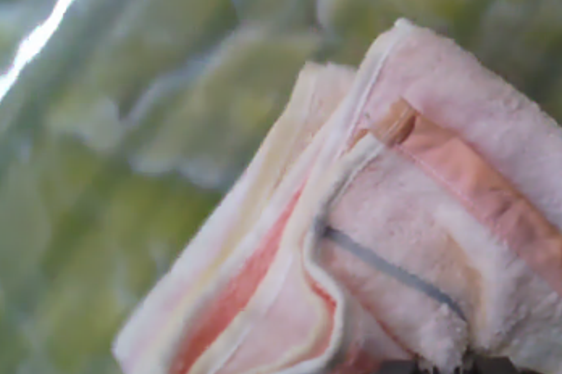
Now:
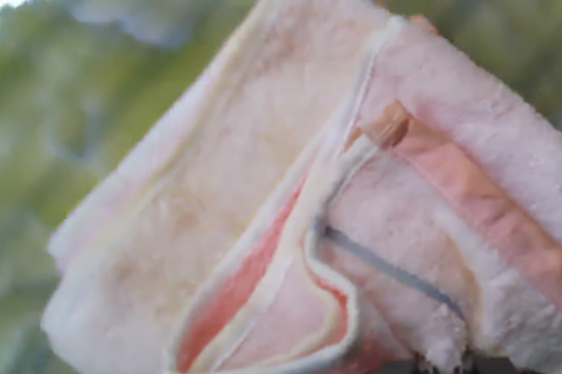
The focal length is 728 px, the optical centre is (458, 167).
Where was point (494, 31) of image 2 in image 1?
hidden
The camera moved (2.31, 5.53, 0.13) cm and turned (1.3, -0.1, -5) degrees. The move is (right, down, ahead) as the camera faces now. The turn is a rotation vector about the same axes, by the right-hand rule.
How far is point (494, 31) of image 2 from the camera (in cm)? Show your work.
In image 1: hidden, so can't triangulate
Depth by eye: about 29.8 cm
